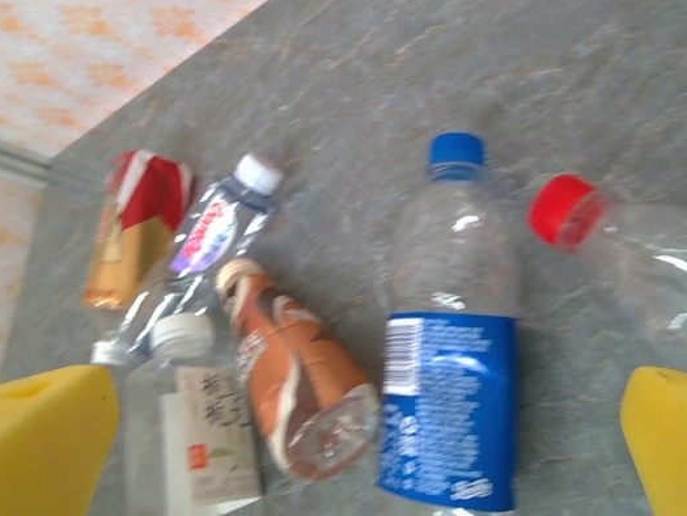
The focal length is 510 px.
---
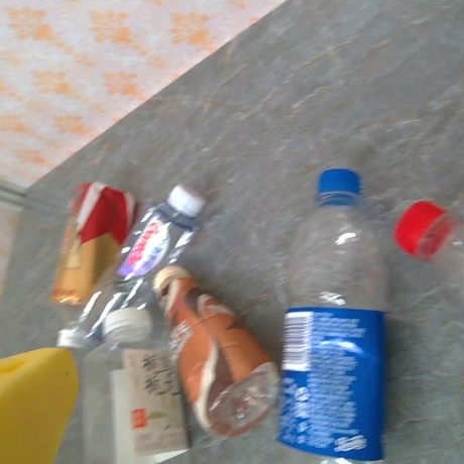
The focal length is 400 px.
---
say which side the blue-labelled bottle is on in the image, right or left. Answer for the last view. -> Right.
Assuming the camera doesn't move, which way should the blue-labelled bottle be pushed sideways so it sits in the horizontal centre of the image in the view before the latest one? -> Left.
